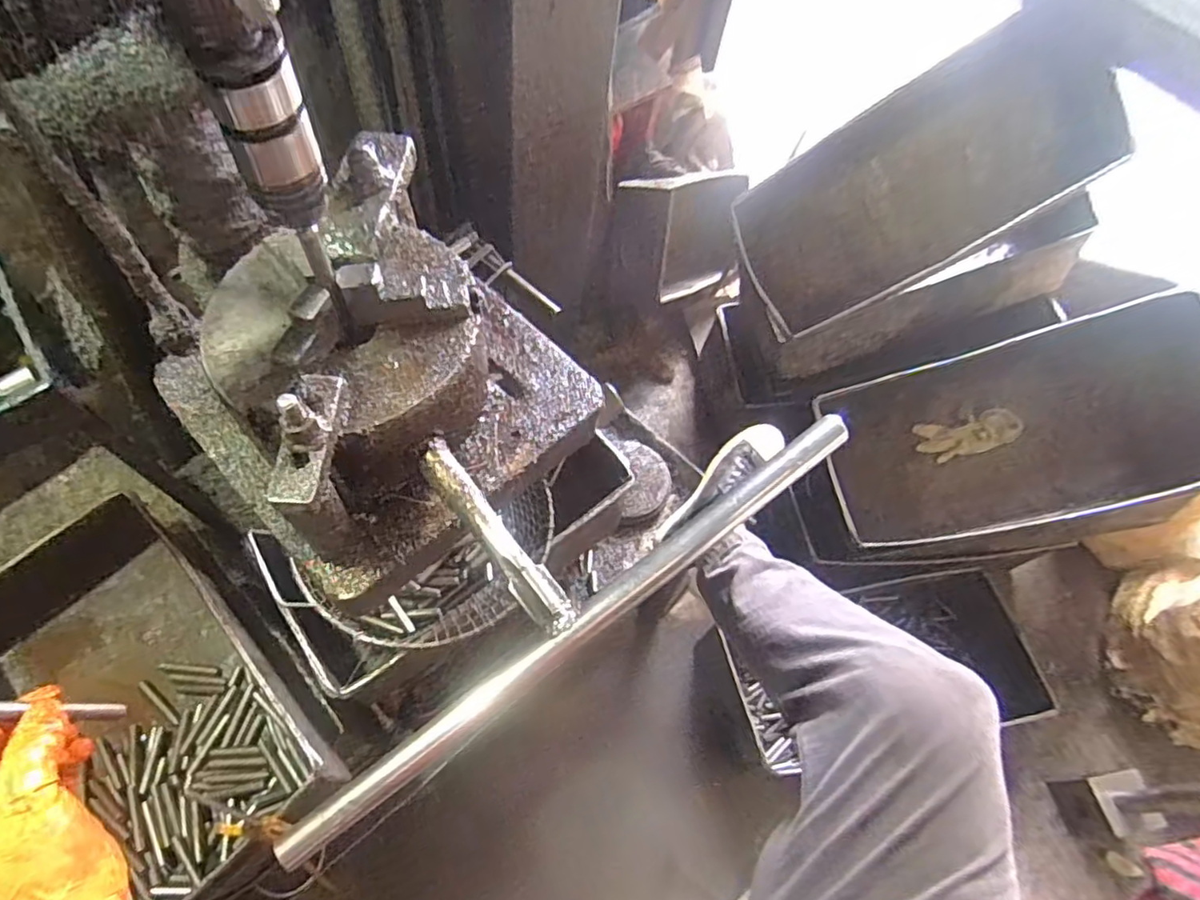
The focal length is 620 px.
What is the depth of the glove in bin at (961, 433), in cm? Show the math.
Opposite edges: (914, 448), (1023, 422)
Actual size ≈ 22.8 cm
Size in the image = √((1023 - 914)² + (448 - 422)²) = 112 px
Distance = focal length · actual size / size in the image = 620 · 22.8 / 112 = 126.2 cm
